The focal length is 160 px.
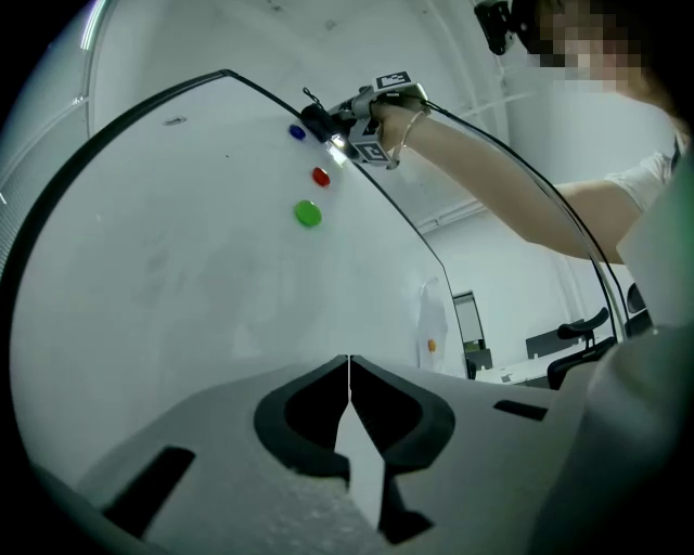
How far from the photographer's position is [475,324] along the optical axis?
6.024 feet

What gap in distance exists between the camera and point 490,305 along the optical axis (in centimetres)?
169.3

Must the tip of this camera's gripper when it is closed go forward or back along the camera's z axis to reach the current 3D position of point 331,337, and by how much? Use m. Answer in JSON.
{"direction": "forward", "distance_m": 0.026}

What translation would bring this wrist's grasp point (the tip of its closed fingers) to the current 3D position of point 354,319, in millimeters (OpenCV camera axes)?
(-1, -11, 54)

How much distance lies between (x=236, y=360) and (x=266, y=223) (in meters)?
0.102

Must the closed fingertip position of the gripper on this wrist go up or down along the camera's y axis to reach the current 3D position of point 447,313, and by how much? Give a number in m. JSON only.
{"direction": "down", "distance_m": 0.087}

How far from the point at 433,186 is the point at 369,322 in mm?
2927

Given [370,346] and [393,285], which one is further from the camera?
[393,285]

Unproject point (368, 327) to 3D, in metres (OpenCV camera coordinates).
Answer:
(0.023, 0.056, 0.177)

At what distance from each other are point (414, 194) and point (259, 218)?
2930 mm

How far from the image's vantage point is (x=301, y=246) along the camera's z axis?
14.4 cm

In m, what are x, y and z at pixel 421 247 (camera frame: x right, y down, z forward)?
(0.268, -0.111, 0.557)

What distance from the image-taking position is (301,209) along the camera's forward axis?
15.8cm

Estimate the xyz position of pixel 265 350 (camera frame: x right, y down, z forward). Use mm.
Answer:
(-52, 46, 92)

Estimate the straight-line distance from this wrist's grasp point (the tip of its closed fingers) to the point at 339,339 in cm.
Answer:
3.5

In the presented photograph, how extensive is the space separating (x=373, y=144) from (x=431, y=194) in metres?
2.799

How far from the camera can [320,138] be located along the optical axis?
0.247 m

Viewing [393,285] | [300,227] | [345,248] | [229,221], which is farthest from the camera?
[393,285]

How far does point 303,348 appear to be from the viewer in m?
0.112

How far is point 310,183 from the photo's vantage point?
0.609 ft

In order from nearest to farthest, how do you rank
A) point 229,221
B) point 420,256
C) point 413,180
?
point 229,221, point 420,256, point 413,180

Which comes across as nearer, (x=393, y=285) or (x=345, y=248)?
(x=345, y=248)

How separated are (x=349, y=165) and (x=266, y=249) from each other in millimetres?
301

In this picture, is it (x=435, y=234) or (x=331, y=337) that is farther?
(x=435, y=234)

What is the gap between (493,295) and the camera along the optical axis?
1.687 m

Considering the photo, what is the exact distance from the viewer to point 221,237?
0.092 m

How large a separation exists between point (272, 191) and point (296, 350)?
14.2 cm
